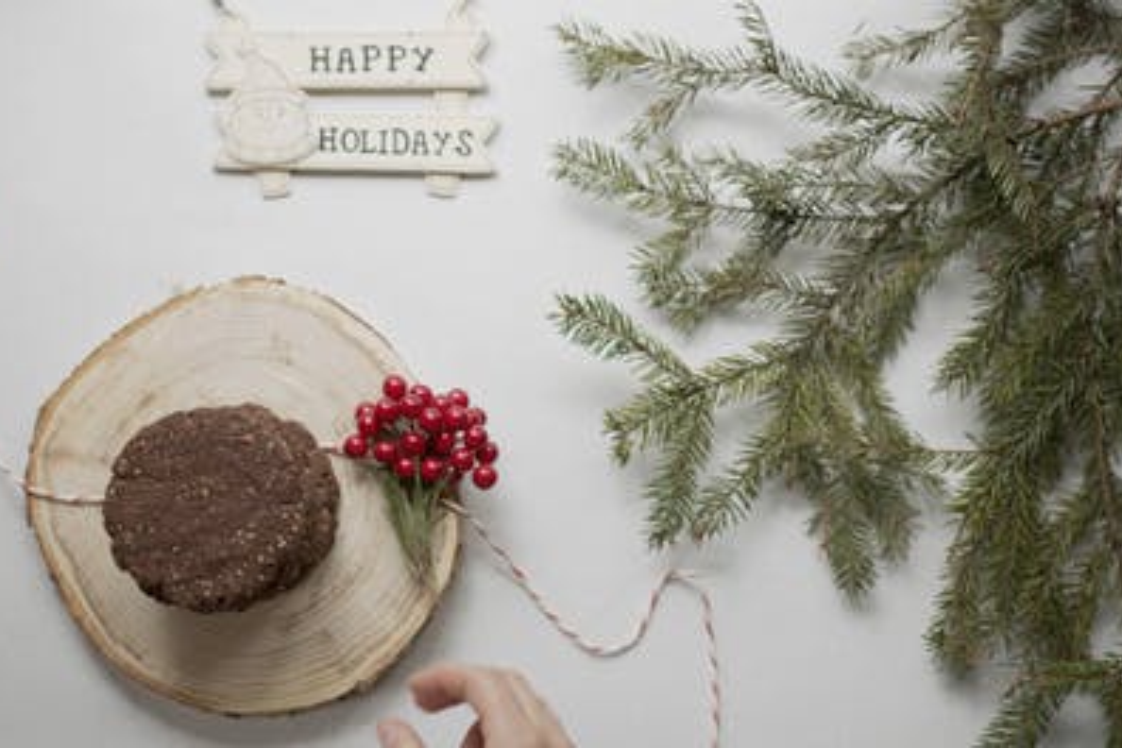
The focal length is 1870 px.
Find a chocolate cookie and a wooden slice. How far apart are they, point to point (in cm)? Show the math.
Chocolate cookie: pixel (219, 508), depth ≈ 68.9 cm
Wooden slice: pixel (296, 386), depth ≈ 73.6 cm
Difference in the image plane ≈ 5.0 cm
Depth difference = 73.6 − 68.9 = 4.7 cm
Total distance = √(difference in the image plane² + depth difference²) = √(5.0² + 4.7²) = 6.9 cm
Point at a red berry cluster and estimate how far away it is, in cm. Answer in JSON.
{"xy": [423, 434], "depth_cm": 71.9}
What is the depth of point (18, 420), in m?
0.778
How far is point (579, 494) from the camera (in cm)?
74.5
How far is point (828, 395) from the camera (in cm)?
71.1
